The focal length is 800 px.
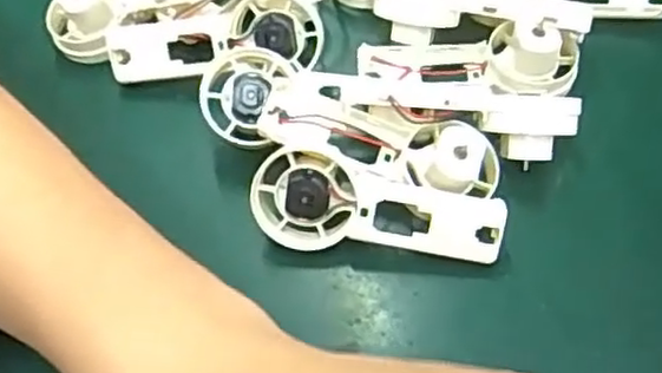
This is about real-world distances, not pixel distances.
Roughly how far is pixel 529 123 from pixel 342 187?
74 mm

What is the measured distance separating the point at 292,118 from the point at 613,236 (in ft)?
0.44

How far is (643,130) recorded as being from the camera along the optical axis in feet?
1.08

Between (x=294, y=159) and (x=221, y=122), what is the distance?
45mm

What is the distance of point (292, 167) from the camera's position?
29.7 centimetres

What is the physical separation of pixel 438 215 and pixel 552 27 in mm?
99

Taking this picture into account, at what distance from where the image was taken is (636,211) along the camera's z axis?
31.4cm

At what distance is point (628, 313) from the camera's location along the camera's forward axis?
0.30m

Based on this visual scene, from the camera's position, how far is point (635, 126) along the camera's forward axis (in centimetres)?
33.0

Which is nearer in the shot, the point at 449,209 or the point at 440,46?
the point at 449,209

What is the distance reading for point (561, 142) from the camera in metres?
0.32

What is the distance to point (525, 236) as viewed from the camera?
1.005 feet

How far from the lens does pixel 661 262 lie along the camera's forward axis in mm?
304

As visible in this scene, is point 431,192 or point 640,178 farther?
point 640,178

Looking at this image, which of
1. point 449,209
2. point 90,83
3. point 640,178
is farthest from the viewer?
point 90,83

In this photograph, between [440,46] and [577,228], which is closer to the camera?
[577,228]

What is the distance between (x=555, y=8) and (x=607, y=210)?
0.09 meters

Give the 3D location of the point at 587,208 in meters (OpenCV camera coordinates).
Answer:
(0.102, 0.009, 0.313)

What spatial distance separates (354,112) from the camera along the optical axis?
1.022 feet

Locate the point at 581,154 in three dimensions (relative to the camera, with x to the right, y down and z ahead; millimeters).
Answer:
(102, -13, 322)

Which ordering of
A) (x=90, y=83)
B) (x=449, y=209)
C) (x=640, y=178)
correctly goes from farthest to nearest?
(x=90, y=83) → (x=640, y=178) → (x=449, y=209)

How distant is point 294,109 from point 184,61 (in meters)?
0.07

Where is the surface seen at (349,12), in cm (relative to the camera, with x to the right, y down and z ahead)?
(0.9, -8.2, 37.9)
